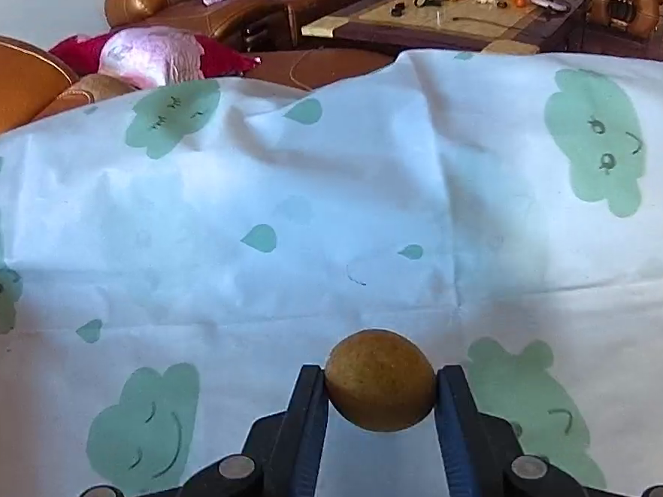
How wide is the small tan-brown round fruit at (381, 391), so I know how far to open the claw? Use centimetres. ~2.8 centimetres.
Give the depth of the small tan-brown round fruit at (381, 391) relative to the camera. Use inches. ~4.3 inches.
